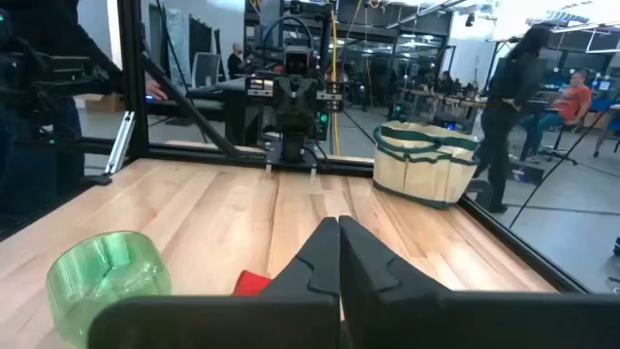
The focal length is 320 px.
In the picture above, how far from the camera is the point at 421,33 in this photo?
5372mm

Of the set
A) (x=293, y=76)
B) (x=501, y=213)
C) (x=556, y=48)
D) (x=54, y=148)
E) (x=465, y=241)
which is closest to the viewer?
(x=465, y=241)

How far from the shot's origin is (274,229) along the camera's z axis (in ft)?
1.605

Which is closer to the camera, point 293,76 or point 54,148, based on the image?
point 293,76

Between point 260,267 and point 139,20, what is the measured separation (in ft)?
1.922

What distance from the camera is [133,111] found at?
703mm

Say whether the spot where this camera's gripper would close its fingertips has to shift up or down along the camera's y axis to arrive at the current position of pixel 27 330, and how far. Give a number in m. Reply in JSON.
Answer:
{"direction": "down", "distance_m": 0.117}

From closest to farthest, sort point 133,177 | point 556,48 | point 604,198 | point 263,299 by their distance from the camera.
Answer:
1. point 263,299
2. point 133,177
3. point 604,198
4. point 556,48

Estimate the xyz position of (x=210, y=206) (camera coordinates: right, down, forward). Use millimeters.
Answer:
(-166, 52, 539)

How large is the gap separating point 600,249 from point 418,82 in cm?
380.4

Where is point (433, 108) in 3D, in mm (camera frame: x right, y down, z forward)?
(2196, -1187, 5422)

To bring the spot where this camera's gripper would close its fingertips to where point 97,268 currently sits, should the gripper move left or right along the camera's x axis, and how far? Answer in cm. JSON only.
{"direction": "left", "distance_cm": 17.4}

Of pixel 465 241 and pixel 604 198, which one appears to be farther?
pixel 604 198

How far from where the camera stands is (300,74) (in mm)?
582

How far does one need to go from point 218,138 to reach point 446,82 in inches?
215.75

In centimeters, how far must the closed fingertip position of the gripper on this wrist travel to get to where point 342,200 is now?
52.2

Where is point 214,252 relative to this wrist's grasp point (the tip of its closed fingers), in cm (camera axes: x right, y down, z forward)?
(-13.3, 8.2, 30.5)

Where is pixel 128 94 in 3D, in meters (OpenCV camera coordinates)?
(-0.397, -0.182, 0.691)

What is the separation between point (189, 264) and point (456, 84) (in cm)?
580.2

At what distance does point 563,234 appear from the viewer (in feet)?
8.574

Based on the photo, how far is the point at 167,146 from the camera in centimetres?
78.9

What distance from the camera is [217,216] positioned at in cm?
50.7

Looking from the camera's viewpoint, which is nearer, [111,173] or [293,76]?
[293,76]

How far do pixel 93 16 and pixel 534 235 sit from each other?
6.322 meters

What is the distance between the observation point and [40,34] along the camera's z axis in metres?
0.732

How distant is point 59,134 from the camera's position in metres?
0.749

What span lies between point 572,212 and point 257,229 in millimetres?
3785
